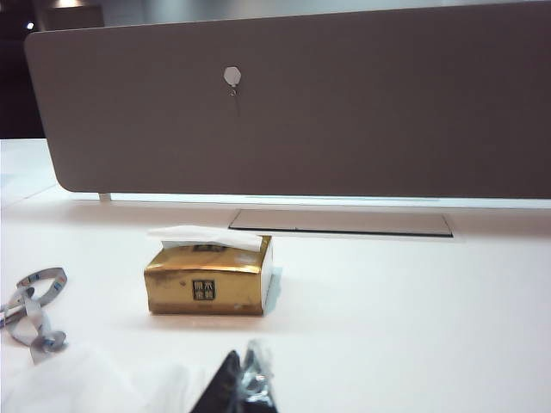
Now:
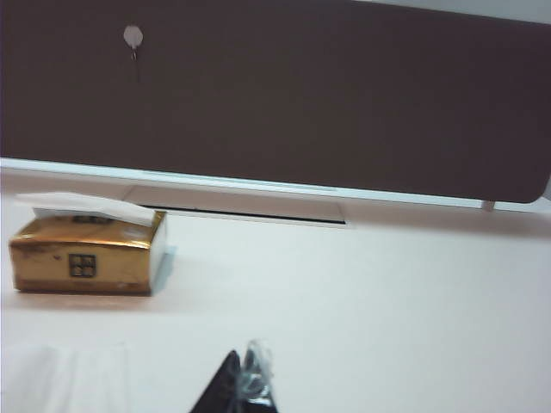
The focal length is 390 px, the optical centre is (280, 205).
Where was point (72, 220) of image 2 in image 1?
[193, 249]
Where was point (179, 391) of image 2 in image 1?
[296, 412]
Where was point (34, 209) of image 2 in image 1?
[162, 242]
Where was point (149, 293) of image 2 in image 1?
[261, 314]
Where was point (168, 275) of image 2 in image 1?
[277, 296]
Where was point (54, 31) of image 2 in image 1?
[167, 81]
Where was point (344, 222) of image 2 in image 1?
[451, 235]
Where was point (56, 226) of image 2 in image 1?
[180, 255]
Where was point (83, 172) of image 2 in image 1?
[196, 201]
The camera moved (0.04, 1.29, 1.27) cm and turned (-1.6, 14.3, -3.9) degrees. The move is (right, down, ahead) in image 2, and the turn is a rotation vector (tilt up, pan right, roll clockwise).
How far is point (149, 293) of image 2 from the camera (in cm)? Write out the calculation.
In image 1: (261, 314)
Lens distortion: small
With the camera's turn undone = (261, 314) rotated by (1.6, -14.3, 3.9) degrees = (153, 302)
Disparity in y = 302 − 293 = 9 px, too small to triangulate
Depth ≈ 42.6 cm
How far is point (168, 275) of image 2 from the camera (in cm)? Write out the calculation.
In image 1: (277, 296)
Lens distortion: small
With the camera's turn undone = (277, 296) rotated by (1.6, -14.3, 3.9) degrees = (172, 284)
Disparity in y = 284 − 275 = 9 px, too small to triangulate
Depth ≈ 46.4 cm
